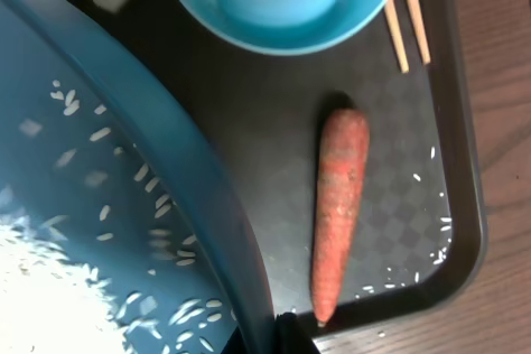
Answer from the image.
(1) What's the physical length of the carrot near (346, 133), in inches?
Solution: approx. 5.0 inches
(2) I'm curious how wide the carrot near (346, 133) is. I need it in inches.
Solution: approx. 0.9 inches
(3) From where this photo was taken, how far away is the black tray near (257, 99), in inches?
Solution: approx. 8.5 inches
